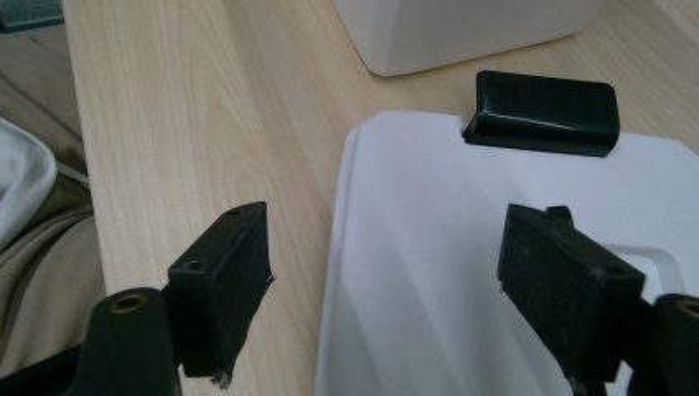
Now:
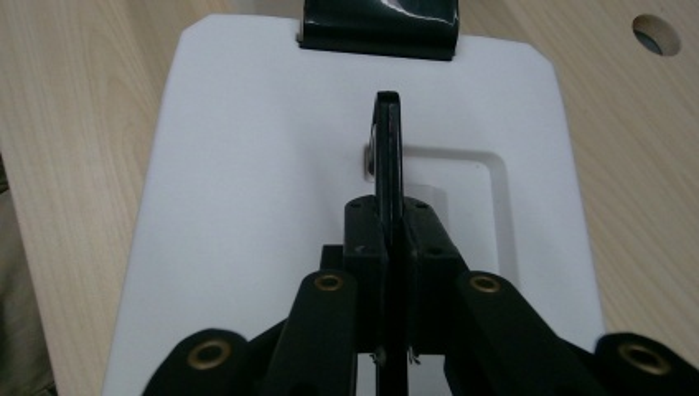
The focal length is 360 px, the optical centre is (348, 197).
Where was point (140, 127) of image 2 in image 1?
[245, 161]
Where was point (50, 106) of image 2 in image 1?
[145, 134]
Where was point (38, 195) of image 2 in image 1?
[127, 242]
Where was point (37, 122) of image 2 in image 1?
[130, 153]
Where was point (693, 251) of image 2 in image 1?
out of view
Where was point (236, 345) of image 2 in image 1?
on the gripper
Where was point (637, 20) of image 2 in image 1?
out of view
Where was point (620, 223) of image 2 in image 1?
out of view
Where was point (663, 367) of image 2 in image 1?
on the gripper
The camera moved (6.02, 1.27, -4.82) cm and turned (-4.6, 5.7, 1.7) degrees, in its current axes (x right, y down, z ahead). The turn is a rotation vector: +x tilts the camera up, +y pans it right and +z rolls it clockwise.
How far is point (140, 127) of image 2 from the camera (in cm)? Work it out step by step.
In image 1: (245, 161)
Lens distortion: small
Without the rotation = (245, 161) rotated by (4.6, -5.7, -1.7) degrees = (202, 133)
Parallax in x = 202 - 140 = 62 px
Pixels from centre = 202 - 348 = -146 px
Depth = (focal length × move right - pixels from centre × move ahead) / parallax = (360 × 6.02 - (-146) × (-4.82)) / 62 = (2167.2 - 703.72) / 62 = 1463.48 / 62 = 23.6 cm
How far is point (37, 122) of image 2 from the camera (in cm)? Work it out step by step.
In image 1: (130, 153)
Lens distortion: small
Without the rotation = (130, 153) rotated by (4.6, -5.7, -1.7) degrees = (73, 127)
Parallax in x = 73 - 37 = 36 px
Pixels from centre = 73 - 348 = -275 px
Depth = (focal length × move right - pixels from centre × move ahead) / parallax = (360 × 6.02 - (-275) × (-4.82)) / 36 = (2167.2 - 1325.5) / 36 = 841.7 / 36 = 23.4 cm
